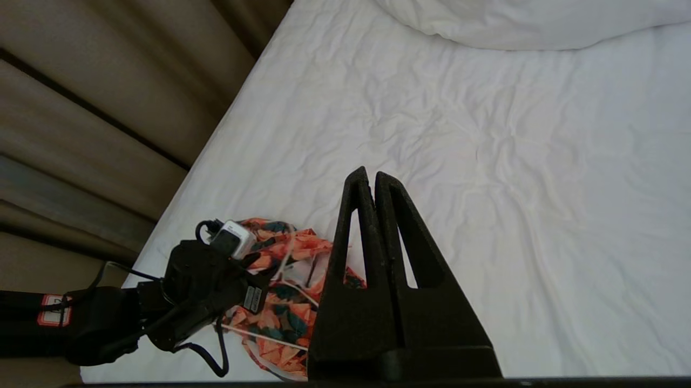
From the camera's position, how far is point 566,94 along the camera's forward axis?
681 millimetres

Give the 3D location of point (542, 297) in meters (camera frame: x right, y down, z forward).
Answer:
(0.309, 0.159, 0.542)

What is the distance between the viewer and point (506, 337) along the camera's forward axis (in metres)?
0.537

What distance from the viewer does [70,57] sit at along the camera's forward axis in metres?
0.925

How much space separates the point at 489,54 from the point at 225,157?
0.685 m

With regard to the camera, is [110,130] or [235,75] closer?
[110,130]

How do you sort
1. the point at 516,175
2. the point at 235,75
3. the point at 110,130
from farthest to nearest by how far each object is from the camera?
1. the point at 235,75
2. the point at 110,130
3. the point at 516,175

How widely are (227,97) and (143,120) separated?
39.2cm

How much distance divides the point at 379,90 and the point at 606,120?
467 millimetres

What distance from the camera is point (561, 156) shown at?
24.81 inches

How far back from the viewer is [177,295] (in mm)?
418

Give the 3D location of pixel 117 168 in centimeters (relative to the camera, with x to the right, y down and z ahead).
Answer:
(-72.0, -8.9, 108.1)

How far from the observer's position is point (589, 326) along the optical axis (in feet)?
1.658

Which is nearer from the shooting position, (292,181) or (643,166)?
(643,166)

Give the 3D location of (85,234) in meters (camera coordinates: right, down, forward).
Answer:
(-0.853, 0.125, 1.118)

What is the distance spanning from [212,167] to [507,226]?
2.306 feet

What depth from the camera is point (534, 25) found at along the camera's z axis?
0.703 metres

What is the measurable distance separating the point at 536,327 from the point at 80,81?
1247 mm

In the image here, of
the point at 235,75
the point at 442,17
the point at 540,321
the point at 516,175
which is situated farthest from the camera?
the point at 235,75

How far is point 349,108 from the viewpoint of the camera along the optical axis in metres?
0.849

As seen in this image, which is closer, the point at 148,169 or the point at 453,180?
the point at 453,180

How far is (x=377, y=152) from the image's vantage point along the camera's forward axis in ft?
2.525

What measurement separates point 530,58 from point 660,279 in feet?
1.607
